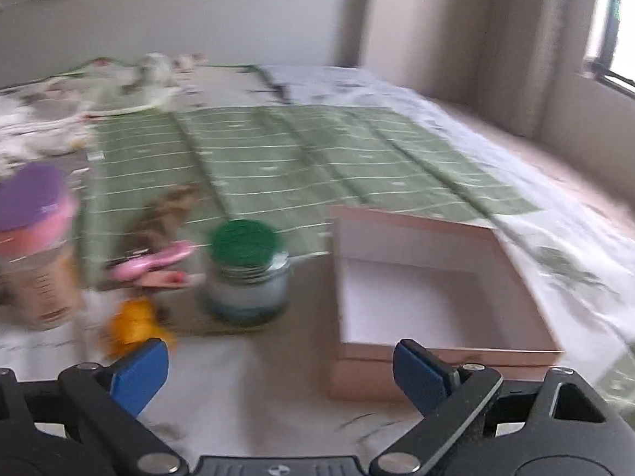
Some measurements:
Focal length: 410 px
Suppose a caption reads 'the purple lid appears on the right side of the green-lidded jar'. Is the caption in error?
Yes.
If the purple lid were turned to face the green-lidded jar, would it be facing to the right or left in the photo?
Right.
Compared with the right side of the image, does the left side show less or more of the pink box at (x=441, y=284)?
Less.
